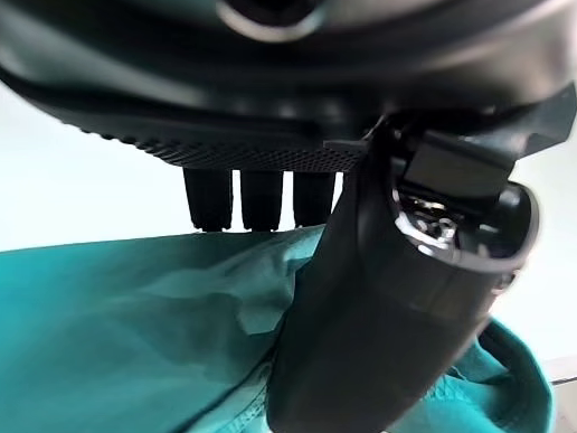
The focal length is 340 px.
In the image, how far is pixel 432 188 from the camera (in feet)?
0.20

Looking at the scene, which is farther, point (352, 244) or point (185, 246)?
point (185, 246)

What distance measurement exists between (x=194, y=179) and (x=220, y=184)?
0.55 inches

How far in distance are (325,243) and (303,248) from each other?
0.141 feet

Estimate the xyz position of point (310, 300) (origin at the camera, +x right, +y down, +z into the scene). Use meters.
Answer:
(0.005, 0.018, 0.073)

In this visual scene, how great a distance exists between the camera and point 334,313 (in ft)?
0.22

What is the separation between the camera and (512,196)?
65mm

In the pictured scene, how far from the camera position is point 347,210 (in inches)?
2.53

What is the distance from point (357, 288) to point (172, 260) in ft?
0.24

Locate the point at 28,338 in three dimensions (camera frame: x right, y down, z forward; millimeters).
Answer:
(-78, 37, 102)

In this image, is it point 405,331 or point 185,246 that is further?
point 185,246

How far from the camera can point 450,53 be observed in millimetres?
47

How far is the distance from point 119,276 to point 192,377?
1.71 inches

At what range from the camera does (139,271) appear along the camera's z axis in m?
0.11

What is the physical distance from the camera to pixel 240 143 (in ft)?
0.23

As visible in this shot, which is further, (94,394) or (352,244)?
(94,394)

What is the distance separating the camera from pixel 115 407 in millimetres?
90
